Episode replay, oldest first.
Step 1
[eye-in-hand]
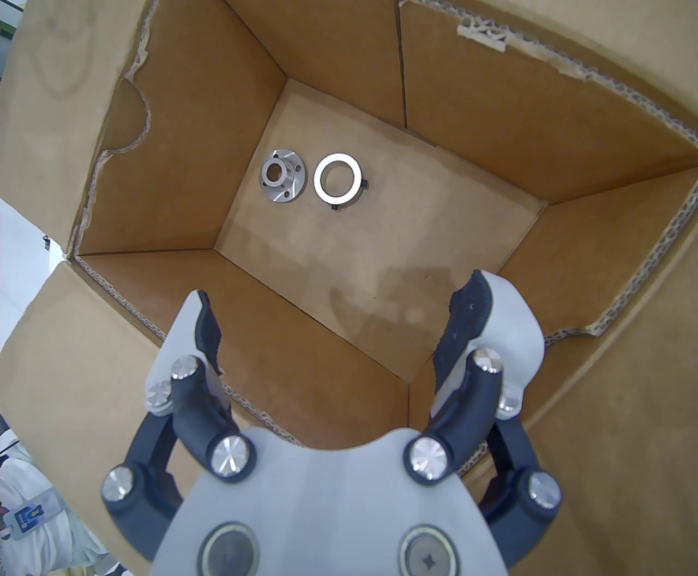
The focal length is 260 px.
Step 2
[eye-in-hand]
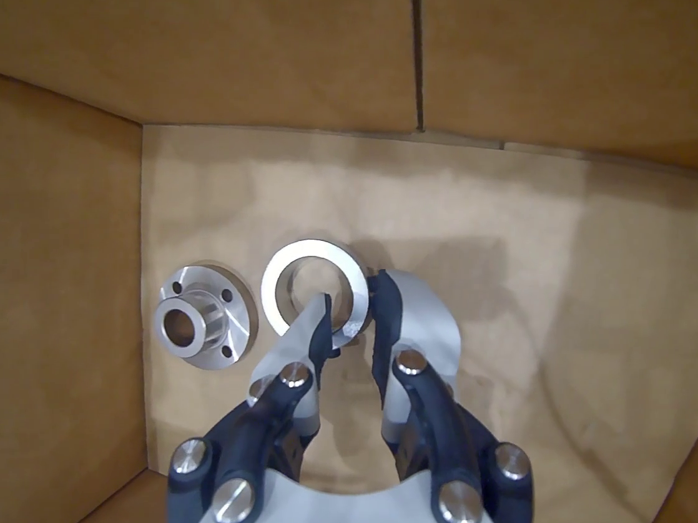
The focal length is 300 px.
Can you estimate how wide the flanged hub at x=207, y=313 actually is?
5.6 centimeters.
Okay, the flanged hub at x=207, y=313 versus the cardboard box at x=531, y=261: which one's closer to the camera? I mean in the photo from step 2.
The cardboard box.
